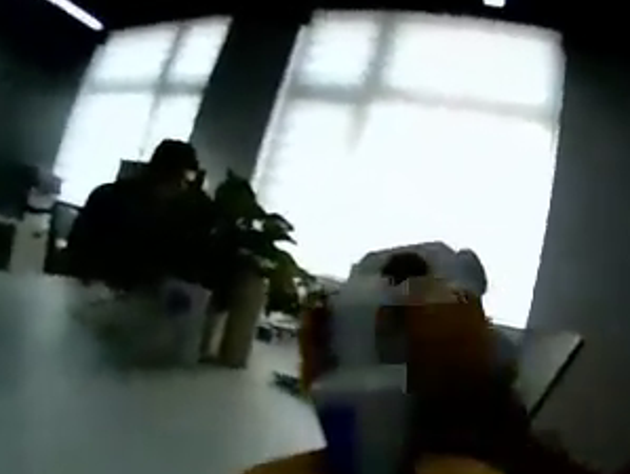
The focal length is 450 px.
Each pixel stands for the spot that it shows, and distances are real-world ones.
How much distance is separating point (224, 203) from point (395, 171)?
192.1cm

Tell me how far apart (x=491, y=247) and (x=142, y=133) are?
2.94 meters

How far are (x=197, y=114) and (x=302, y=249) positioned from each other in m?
1.46

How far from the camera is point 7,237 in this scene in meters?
2.75

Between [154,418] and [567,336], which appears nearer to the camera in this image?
[154,418]

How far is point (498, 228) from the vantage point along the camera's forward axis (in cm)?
233.9

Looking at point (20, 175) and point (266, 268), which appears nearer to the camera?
point (266, 268)

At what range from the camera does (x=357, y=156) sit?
2.75 m

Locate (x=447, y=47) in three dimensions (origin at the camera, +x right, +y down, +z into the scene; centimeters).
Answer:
(84.8, -127.5, 265.8)

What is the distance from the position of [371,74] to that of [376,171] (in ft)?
2.31

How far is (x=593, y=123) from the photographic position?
2165 mm

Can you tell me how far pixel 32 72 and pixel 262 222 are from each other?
184.54 inches

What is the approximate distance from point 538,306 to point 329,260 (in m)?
1.26

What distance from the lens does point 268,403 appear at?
2.087 feet

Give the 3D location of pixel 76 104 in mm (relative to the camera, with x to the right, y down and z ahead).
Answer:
(-2602, -1432, 4136)

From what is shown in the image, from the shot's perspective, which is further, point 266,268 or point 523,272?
point 523,272

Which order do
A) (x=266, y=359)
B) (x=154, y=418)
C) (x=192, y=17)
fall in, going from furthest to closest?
(x=192, y=17)
(x=266, y=359)
(x=154, y=418)

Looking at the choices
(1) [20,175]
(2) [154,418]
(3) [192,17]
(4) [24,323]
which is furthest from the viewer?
(3) [192,17]

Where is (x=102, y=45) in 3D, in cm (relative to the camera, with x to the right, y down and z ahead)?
(-243.1, -213.2, 421.2)

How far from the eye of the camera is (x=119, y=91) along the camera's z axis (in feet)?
12.62

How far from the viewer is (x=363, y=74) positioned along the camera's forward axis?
9.339ft

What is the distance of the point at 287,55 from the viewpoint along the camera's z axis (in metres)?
3.10

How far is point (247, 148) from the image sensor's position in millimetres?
3068
